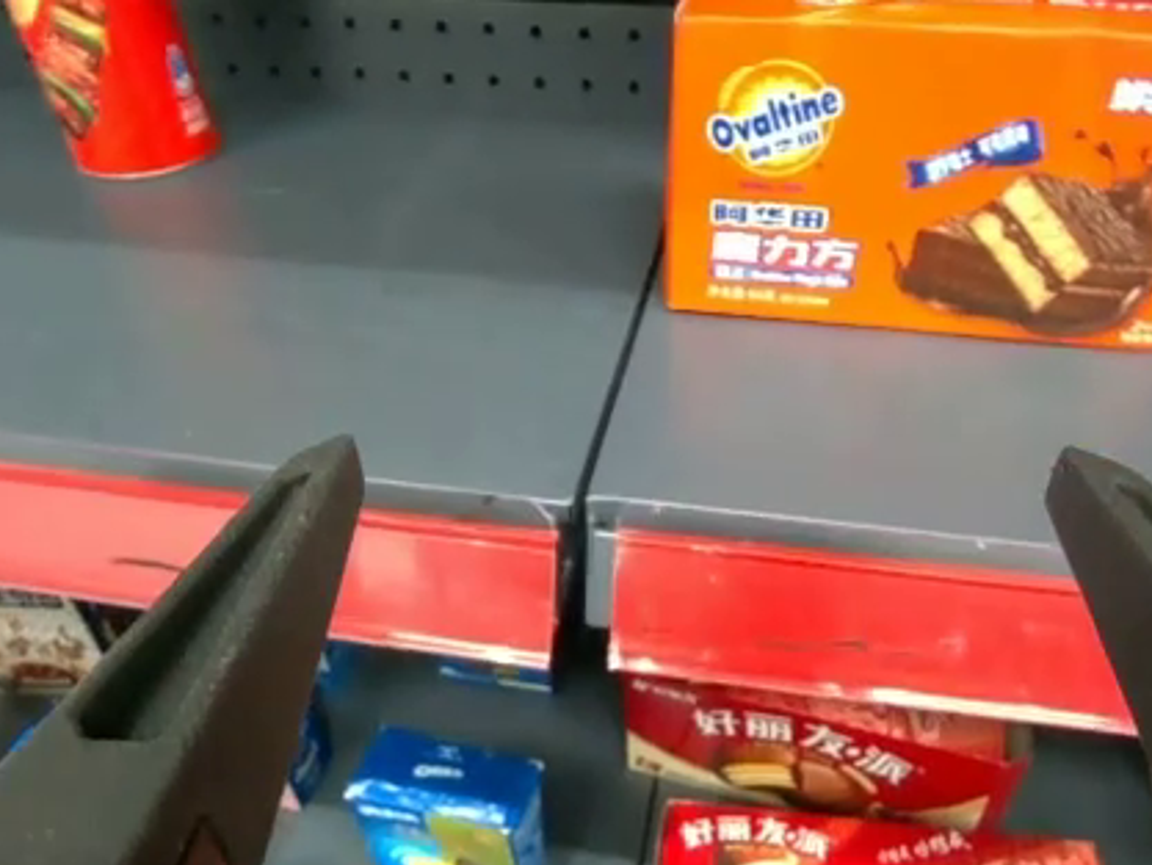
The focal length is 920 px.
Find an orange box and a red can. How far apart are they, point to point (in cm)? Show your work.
Orange box: pixel (962, 164), depth: about 29.0 cm
Red can: pixel (109, 51), depth: about 38.3 cm
Gap across the image: about 33.4 cm
Depth gap = 38.3 - 29.0 = 9.3 cm
Straight-line distance = sqrt(gap across the image^2 + depth gap^2) = sqrt(33.4^2 + 9.3^2) = 34.7 cm
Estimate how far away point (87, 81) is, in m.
0.388
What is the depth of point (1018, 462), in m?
0.275
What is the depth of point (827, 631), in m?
0.248
